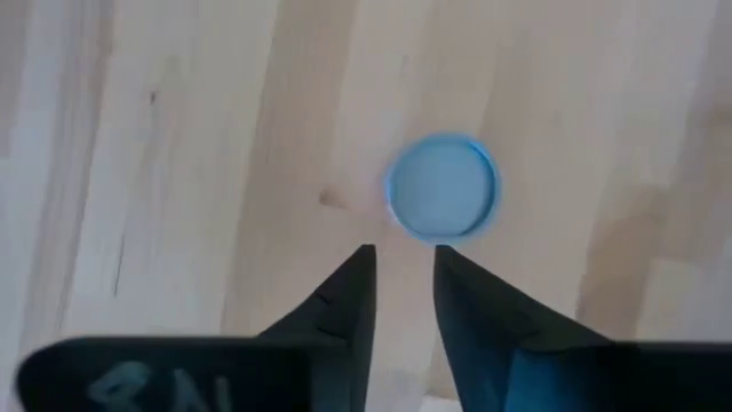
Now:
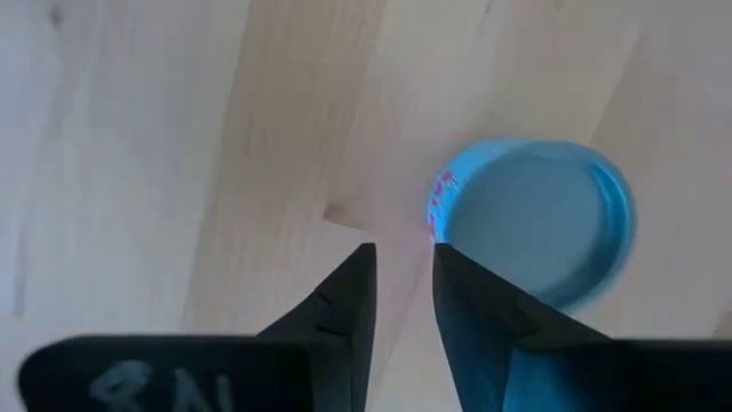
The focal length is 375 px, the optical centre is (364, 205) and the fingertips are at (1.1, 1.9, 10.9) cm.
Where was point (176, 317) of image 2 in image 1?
[222, 293]
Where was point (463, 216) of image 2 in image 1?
[401, 188]
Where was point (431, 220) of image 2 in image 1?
[385, 194]
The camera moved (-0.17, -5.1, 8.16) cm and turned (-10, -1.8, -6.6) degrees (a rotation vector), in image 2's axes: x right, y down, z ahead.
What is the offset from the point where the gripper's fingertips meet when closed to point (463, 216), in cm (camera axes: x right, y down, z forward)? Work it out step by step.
Same point in image 1: (401, 188)
Lens distortion: small
With the camera's turn undone = (401, 188) rotated by (10, 1.8, 6.6) degrees = (420, 126)
Shift in y = 126 - 216 = -90 px
Pixels from centre = 126 - 205 = -79 px
Depth = (focal length * move down - pixels from centre * move ahead) / shift = (375 * (-5.1) - (-79) * 8.16) / (-90) = (-1912.5 - (-644.64)) / (-90) = -1267.86 / (-90) = 14.1 cm
Right of the camera = (x - centre x) * depth / focal length = (463 - 364) * 14.1 / 375 = 3.7 cm
Down from the camera = (y - centre y) * depth / focal length = (216 - 205) * 14.1 / 375 = 0.4 cm
From the fingertips = (right, down, depth) - fingertips = (3.7, 0.4, 14.1) - (1.1, 1.9, 10.9) = (2.6, -1.5, 3.2) cm
Is that point where the fingertips would close? no
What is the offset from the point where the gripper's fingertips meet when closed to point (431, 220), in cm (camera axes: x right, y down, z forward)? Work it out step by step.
Same point in image 1: (385, 194)
Lens distortion: small
With the camera's turn undone = (385, 194) rotated by (10, 1.8, 6.6) degrees = (402, 131)
Shift in y = 131 - 220 = -89 px
Pixels from centre = 131 - 205 = -74 px
Depth = (focal length * move down - pixels from centre * move ahead) / shift = (375 * (-5.1) - (-74) * 8.16) / (-89) = (-1912.5 - (-603.84)) / (-89) = -1308.66 / (-89) = 14.7 cm
Right of the camera = (x - centre x) * depth / focal length = (431 - 364) * 14.7 / 375 = 2.6 cm
Down from the camera = (y - centre y) * depth / focal length = (220 - 205) * 14.7 / 375 = 0.6 cm
From the fingertips = (right, down, depth) - fingertips = (2.6, 0.6, 14.7) - (1.1, 1.9, 10.9) = (1.5, -1.3, 3.8) cm
Is that point where the fingertips would close? no
